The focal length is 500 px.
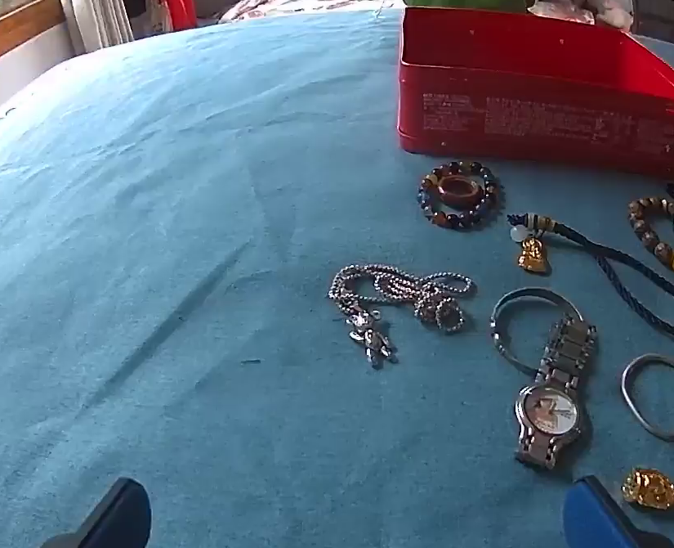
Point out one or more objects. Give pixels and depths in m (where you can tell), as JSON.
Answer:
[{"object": "silver bangle", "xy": [667, 397]}, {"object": "silver watch", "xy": [551, 405], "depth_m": 0.192}, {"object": "open red tin box", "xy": [542, 95], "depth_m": 0.316}, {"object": "gold pendant", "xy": [653, 489], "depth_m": 0.157}, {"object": "dark bead bracelet", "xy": [461, 195]}, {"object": "silver chain", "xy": [397, 298]}]

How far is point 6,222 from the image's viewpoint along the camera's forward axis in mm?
355

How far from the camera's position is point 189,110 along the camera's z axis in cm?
47.1

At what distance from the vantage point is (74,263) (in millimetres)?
297

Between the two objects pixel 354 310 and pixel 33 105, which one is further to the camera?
pixel 33 105

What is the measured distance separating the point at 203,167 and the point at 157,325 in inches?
6.41

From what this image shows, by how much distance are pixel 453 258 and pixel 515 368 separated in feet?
0.254

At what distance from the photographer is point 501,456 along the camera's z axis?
18.2cm

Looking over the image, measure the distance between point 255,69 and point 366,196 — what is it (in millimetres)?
323

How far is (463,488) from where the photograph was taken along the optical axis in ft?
0.568

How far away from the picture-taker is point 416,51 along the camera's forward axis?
20.23 inches

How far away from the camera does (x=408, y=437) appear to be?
0.192 meters

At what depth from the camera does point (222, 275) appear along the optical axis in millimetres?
273

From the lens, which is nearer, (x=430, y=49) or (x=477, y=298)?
(x=477, y=298)

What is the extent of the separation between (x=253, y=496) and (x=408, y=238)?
167 mm

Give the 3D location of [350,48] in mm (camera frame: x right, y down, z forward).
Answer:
(15, -281, 582)

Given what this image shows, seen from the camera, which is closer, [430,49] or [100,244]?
[100,244]

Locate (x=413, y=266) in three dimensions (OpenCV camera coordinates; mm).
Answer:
(41, -4, 267)
